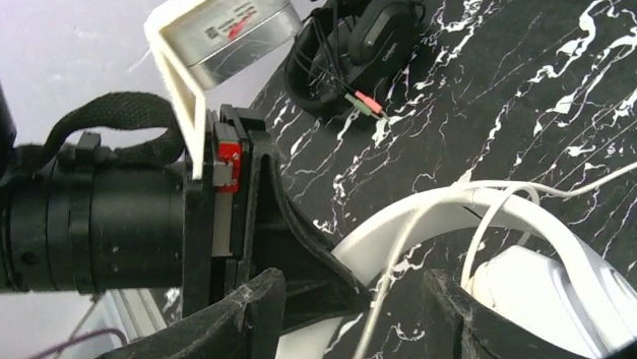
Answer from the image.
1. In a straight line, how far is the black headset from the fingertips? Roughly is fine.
Approximately 442 mm.
